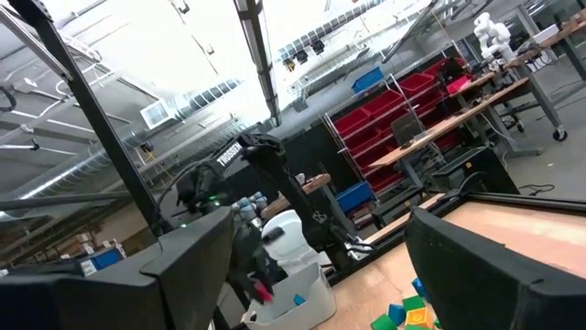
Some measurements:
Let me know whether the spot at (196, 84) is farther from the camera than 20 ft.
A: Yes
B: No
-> B
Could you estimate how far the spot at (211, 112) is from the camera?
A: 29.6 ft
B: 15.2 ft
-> B
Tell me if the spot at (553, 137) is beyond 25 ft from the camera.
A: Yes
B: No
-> B
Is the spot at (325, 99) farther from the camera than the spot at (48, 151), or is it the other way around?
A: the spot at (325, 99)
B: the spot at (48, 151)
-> A
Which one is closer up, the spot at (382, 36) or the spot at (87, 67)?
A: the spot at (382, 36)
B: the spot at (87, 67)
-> B
